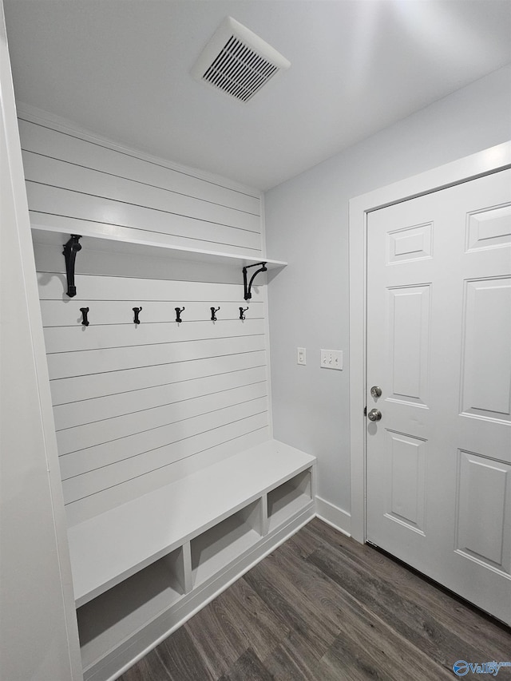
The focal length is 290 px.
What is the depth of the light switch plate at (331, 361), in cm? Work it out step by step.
Endpoints: (320, 360), (343, 360)
Physical size: about 14.8 cm
Size in pixels = 343 - 320 = 23 px
Distance = focal length * physical size / size in pixels = 290 * 14.8 / 23 = 186.6 cm
